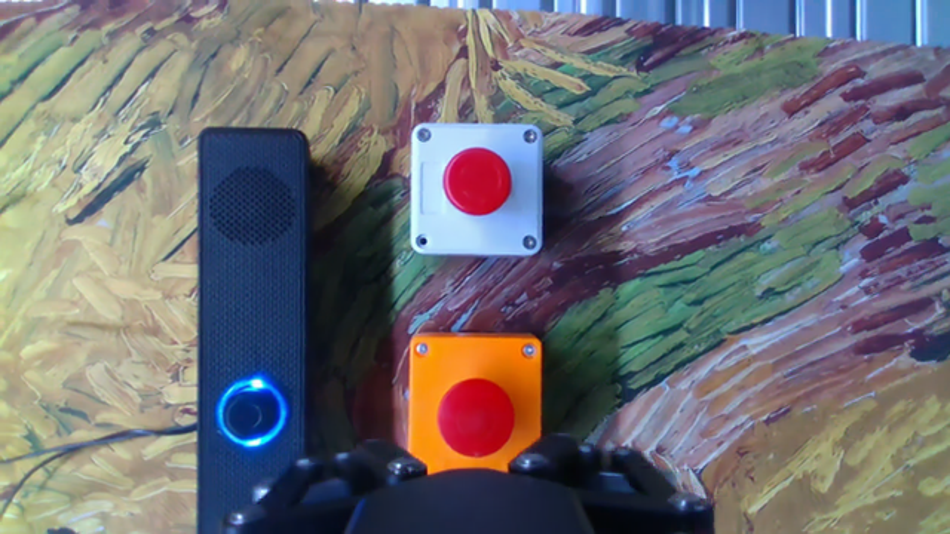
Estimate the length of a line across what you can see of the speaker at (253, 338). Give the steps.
True span ≈ 19.0 cm
Edge pixels: (253, 486), (254, 130)
Apparent span = √((254 - 253)² + (486 - 130)²) = 356 px
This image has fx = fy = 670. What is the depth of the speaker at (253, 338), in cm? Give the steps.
Depth = focal length × true span / apparent span = 670 × 19.0 / 356 = 35.8 cm
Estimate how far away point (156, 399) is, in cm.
41.4
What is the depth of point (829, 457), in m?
0.420
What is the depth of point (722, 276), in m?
0.422
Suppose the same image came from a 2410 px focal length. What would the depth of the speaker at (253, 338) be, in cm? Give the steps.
Depth = focal length × true span / apparent span = 2410 × 19.0 / 356 = 128.6 cm
